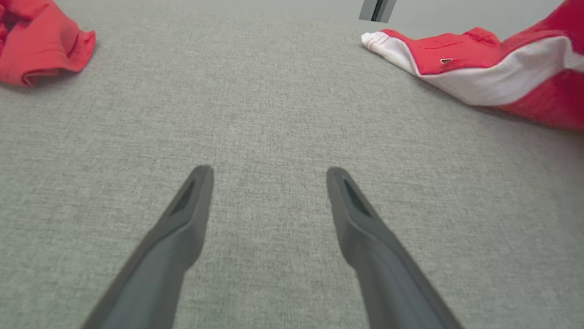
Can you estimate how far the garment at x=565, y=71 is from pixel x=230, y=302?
26 cm
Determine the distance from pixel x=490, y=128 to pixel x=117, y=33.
31 cm
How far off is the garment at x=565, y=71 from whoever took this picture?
21 cm
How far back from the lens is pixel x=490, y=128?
22 cm
